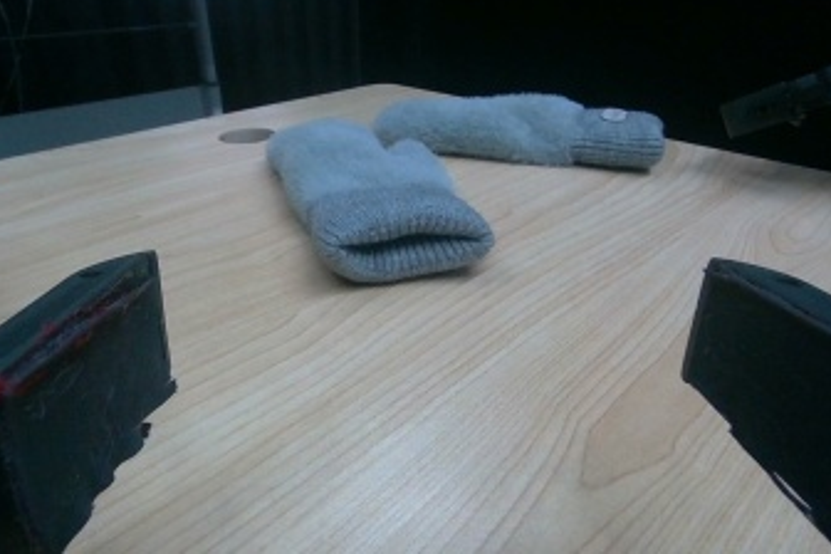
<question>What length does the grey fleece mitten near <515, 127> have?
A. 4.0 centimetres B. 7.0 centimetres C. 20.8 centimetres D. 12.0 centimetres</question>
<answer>C</answer>
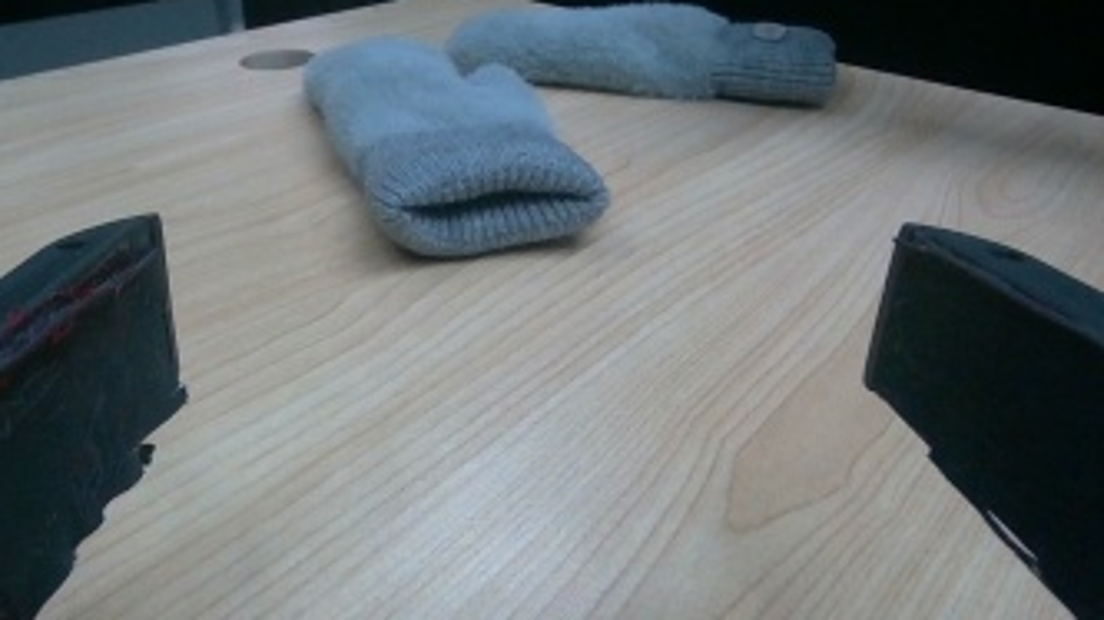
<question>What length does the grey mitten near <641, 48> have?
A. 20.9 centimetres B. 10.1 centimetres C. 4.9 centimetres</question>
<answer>A</answer>
